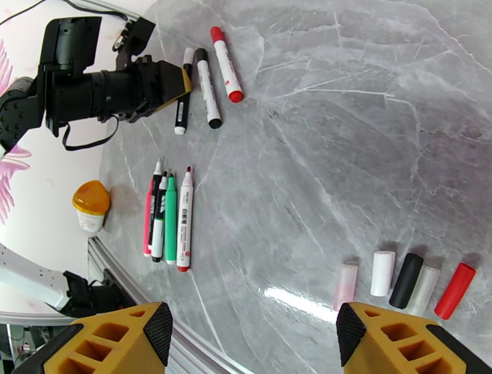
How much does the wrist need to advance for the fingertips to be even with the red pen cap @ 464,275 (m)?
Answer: roughly 0.019 m
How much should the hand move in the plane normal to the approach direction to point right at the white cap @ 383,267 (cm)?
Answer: right: 8.8 cm, then down: 3.6 cm
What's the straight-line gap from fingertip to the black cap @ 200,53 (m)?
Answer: roughly 0.350 m
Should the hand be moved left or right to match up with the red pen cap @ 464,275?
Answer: right
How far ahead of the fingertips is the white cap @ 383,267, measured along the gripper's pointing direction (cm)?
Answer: roughly 5.7 cm
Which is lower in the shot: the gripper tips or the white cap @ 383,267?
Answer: the gripper tips
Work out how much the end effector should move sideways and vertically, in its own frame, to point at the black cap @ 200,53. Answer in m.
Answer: left: 0.077 m, then up: 0.104 m
